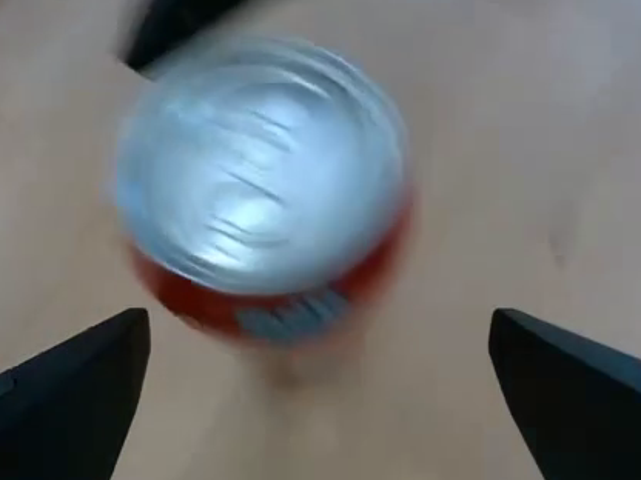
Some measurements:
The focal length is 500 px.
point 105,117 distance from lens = 9.6 in
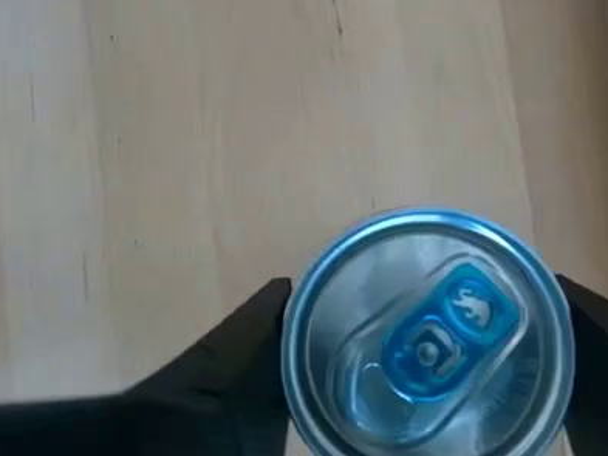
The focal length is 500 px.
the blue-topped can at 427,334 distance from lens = 3.3 in
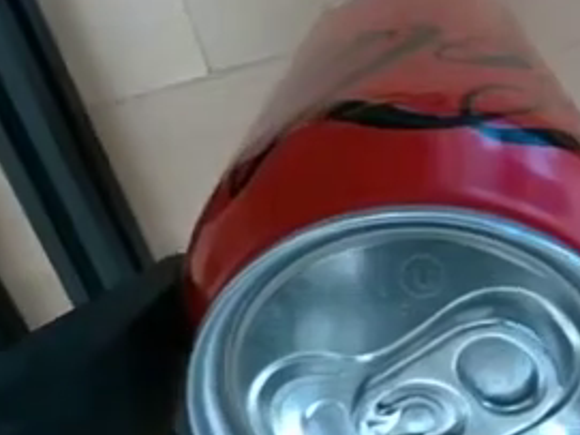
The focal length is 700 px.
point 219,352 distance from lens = 3.2 in
